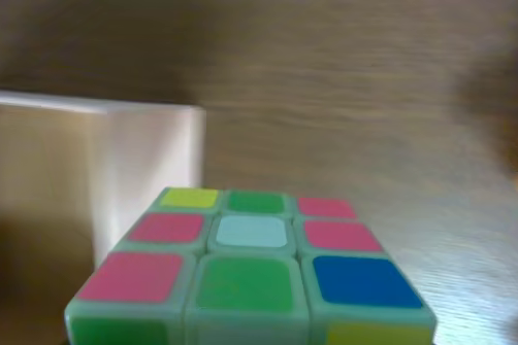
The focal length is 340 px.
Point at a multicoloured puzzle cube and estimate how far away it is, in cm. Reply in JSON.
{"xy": [256, 310], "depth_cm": 5.8}
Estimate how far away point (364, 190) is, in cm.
21.0
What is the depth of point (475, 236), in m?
0.201
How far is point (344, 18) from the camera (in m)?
0.191
